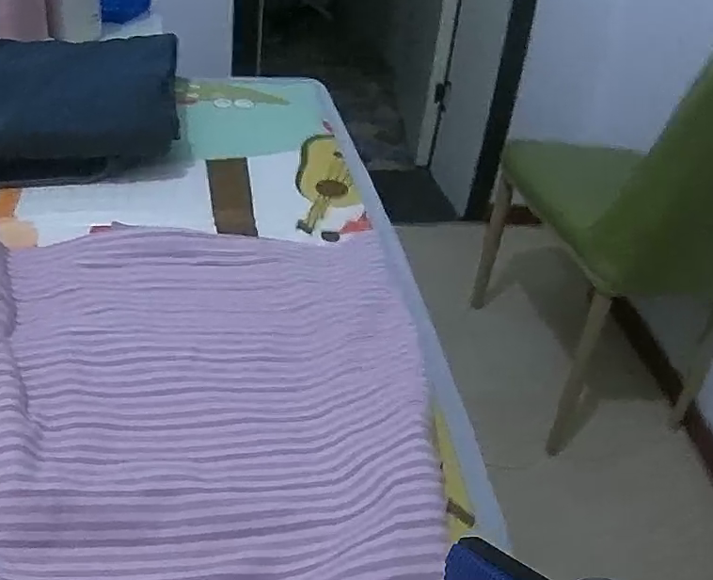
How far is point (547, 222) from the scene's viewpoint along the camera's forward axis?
1293 mm

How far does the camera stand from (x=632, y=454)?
55.64 inches

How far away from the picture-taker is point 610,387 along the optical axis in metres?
1.564

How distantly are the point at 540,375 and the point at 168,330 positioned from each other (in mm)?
1305

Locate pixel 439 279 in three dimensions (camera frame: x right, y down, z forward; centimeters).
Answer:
(21.1, -3.0, 177.8)

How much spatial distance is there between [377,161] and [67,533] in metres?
2.042

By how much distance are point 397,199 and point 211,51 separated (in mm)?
755

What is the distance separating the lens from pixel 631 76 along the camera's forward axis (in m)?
1.513

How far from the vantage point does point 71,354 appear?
1.138 ft

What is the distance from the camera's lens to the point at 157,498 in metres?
0.284

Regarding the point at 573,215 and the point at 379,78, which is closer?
the point at 573,215

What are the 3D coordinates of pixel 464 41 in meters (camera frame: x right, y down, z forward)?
(0.316, -0.686, 1.859)

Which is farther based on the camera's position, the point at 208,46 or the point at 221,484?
the point at 208,46

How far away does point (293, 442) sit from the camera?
0.325m

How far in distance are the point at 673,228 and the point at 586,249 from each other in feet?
0.571

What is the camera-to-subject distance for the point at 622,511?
1.294 meters

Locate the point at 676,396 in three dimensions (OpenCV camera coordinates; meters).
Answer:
(0.753, 0.221, 1.504)

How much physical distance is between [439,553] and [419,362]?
4.51 inches

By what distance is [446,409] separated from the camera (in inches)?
15.24

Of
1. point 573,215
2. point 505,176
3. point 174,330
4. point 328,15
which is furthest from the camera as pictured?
point 328,15

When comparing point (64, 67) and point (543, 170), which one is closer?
point (64, 67)

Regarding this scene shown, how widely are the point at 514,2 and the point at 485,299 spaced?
28.99 inches

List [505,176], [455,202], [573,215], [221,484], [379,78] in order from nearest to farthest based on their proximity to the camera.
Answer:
1. [221,484]
2. [573,215]
3. [505,176]
4. [455,202]
5. [379,78]
